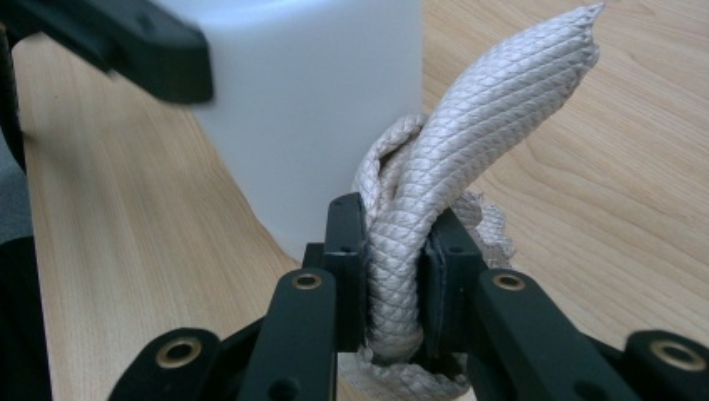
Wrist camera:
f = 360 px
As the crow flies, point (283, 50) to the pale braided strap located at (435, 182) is 1.8 in.
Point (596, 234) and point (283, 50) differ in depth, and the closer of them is point (283, 50).
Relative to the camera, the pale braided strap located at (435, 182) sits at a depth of 3.2 in.
